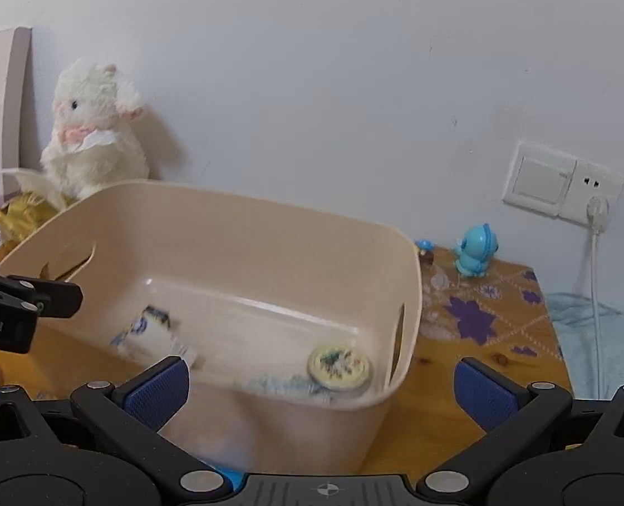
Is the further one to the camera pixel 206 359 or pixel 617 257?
pixel 617 257

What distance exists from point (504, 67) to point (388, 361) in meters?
0.377

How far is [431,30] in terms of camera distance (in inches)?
16.97

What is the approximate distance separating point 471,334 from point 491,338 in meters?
0.024

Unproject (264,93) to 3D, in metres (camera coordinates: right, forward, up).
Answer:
(-0.064, 0.518, 0.210)

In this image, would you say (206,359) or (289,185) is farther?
(289,185)

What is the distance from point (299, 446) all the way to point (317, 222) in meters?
0.206

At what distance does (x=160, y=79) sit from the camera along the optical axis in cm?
53.4

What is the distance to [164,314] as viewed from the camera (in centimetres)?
36.9

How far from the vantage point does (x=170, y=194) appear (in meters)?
0.381

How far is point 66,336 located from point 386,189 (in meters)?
0.440

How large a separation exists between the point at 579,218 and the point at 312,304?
39.6 cm

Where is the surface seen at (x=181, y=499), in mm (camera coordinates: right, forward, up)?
(-21, 54, -38)

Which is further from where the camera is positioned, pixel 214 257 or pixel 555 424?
pixel 214 257

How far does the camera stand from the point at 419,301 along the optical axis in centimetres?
26.2

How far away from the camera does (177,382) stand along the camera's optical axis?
11.7 centimetres

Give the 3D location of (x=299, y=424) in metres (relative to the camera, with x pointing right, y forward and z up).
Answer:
(-0.007, 0.193, -0.085)

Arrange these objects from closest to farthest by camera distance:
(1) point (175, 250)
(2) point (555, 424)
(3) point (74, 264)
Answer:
(2) point (555, 424) → (3) point (74, 264) → (1) point (175, 250)

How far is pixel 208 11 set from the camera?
472 millimetres

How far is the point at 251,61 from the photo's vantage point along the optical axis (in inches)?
19.63

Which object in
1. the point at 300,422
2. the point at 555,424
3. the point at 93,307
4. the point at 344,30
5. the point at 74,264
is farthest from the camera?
the point at 344,30

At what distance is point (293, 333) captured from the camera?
390 millimetres

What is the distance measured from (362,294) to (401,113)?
0.821ft
